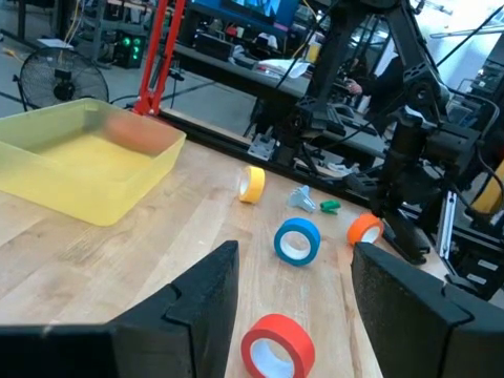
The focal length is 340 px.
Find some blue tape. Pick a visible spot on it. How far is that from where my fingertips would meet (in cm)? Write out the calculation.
Where the fingertips would meet: at (293, 252), depth ≈ 11.0 cm
Blue tape: at (295, 256), depth ≈ 47.4 cm
Forward = object depth - fingertip depth = 47.4 - 11.0 = 36.4 cm
Right of the fingertips ≈ 3.6 cm
Down from the fingertips ≈ 7.0 cm
Straight-line distance = √(forward² + right² + down²) = √(36.4² + 3.6² + 7.0²) = 37.2 cm
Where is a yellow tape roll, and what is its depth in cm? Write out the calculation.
Pixel: (251, 188)
Edge pixels: (247, 201), (256, 167)
Apparent size = √((256 - 247)² + (201 - 167)²) = 35 px
Real size ≈ 6.2 cm
Depth = focal length · real size / apparent size = 340 · 6.2 / 35 = 60.2 cm
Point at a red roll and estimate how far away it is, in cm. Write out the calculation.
Pixel: (276, 329)
Edge pixels: (240, 345), (313, 345)
Apparent size = 313 - 240 = 73 px
Real size ≈ 6.4 cm
Depth = focal length · real size / apparent size = 340 · 6.4 / 73 = 29.8 cm
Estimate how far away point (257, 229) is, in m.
0.53
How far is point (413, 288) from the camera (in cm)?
7.2
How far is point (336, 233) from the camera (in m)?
0.61
